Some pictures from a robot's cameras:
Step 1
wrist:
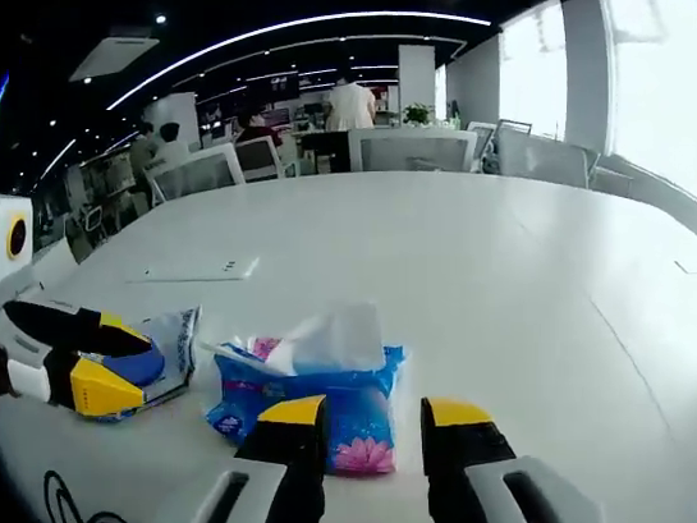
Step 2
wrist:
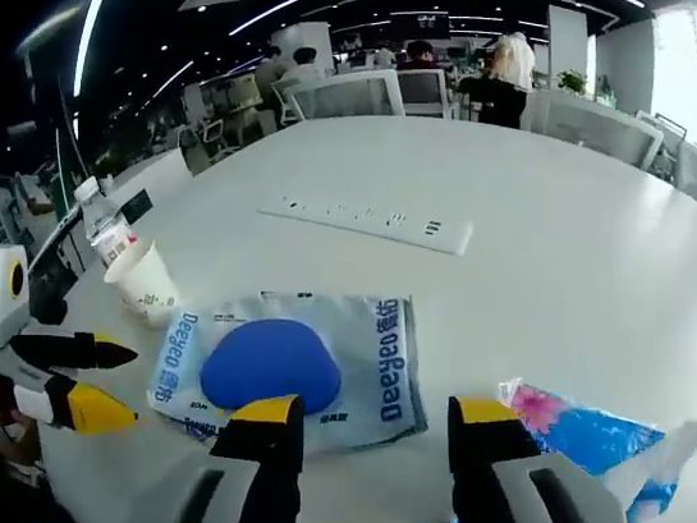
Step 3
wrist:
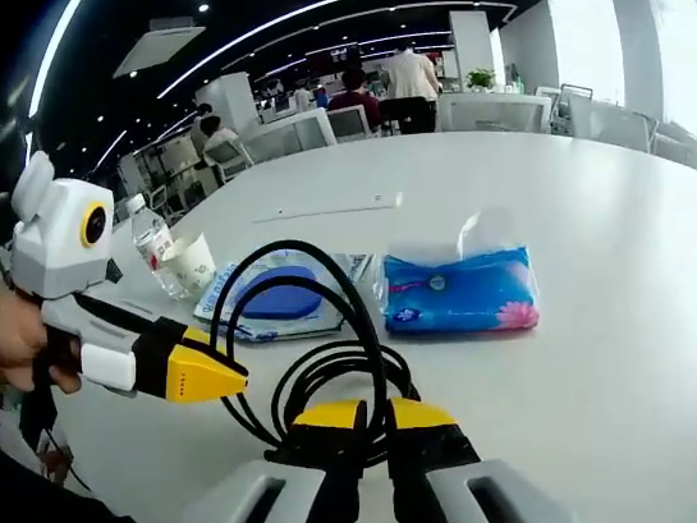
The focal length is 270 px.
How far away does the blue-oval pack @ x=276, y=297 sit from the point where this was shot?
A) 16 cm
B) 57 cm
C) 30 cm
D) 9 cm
C

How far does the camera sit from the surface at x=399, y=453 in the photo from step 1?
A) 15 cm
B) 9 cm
A

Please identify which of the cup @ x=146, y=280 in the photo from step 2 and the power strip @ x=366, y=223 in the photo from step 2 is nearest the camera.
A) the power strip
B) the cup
B

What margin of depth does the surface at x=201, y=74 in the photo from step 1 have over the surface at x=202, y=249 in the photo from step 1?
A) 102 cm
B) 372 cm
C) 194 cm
B

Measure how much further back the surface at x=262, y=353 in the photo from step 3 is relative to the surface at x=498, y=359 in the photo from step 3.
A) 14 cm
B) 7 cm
B

